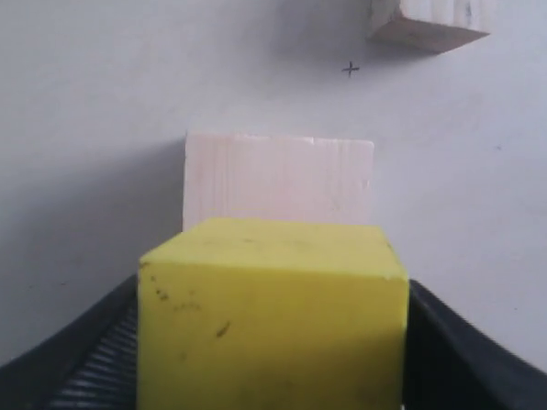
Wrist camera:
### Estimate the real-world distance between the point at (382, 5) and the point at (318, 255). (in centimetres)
Approximately 18.5 centimetres.

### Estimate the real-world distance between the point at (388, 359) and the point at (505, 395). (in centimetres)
Approximately 2.5 centimetres.

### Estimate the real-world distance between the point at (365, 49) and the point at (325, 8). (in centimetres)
Approximately 3.3 centimetres.

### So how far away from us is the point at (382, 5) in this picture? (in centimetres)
Approximately 23.7 centimetres.

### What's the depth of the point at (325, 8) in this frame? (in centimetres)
Approximately 25.8 centimetres.

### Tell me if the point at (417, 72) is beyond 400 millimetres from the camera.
No.

